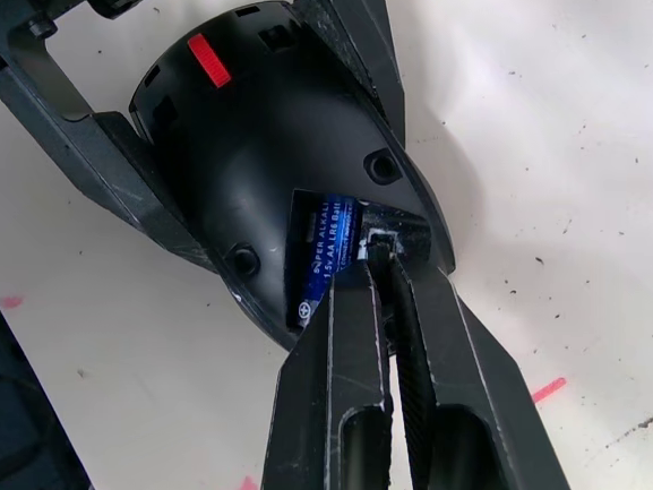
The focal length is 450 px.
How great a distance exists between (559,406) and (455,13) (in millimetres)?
130

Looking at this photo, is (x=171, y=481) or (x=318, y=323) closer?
(x=318, y=323)

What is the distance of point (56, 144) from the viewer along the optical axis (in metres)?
0.11

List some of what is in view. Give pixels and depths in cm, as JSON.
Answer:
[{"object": "blue battery", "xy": [324, 255], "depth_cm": 12.1}, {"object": "tiny pale receiver", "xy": [363, 247], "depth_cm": 12.0}]

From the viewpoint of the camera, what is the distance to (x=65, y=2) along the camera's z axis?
11.5 centimetres

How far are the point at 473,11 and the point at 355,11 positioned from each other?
0.06 meters

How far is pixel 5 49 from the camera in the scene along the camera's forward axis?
0.10 metres

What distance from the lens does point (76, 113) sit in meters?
0.11

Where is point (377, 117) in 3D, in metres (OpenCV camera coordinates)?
(0.014, -0.035, 0.120)

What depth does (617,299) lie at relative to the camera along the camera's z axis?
0.434 feet

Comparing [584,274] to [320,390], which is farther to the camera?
[584,274]

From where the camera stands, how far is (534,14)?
142 mm

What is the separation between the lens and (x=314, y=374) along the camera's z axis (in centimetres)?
6.4

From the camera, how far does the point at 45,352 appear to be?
157 mm

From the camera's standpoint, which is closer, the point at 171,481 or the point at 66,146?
the point at 66,146

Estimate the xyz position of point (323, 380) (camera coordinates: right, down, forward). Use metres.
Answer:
(0.000, 0.019, 0.062)
